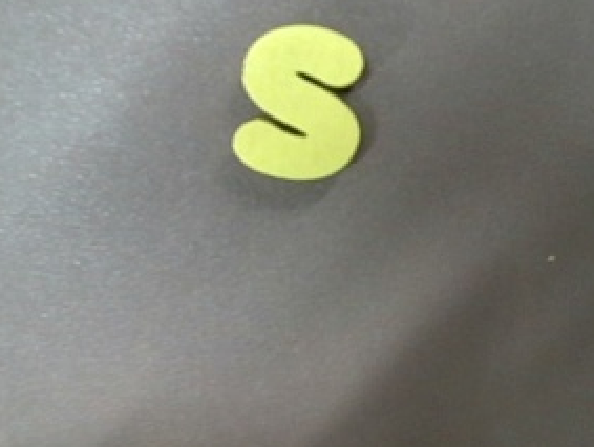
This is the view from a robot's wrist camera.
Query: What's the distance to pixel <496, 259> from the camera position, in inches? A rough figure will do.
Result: Somewhere near 5 in.
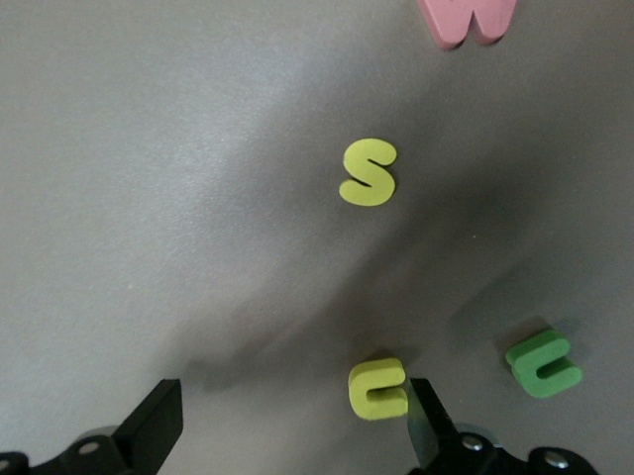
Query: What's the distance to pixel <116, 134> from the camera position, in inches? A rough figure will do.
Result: Somewhere near 6 in.
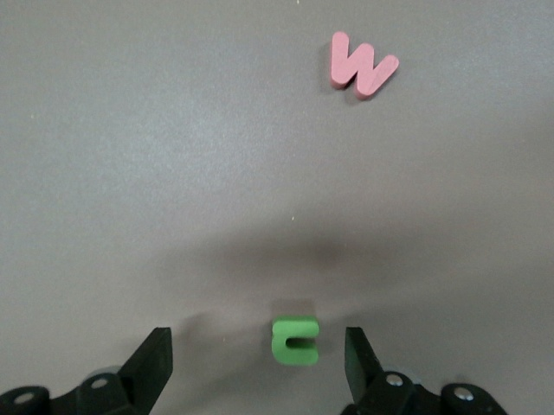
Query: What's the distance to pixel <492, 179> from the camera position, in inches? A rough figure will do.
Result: Somewhere near 7 in.
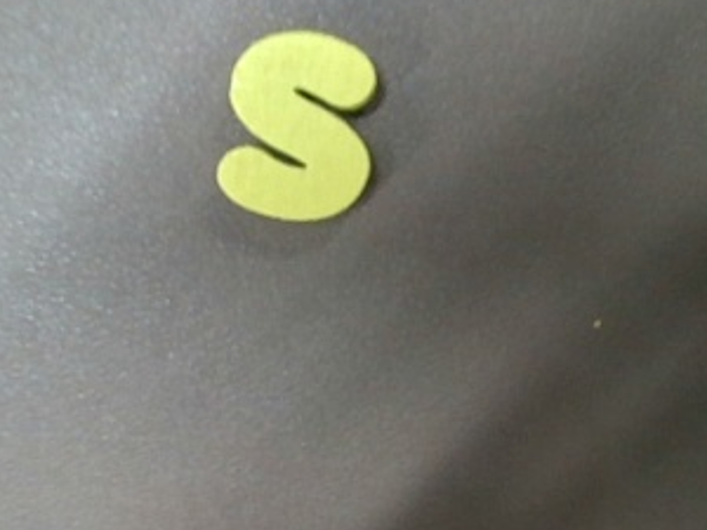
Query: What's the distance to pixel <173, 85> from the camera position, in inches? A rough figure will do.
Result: Somewhere near 5 in.
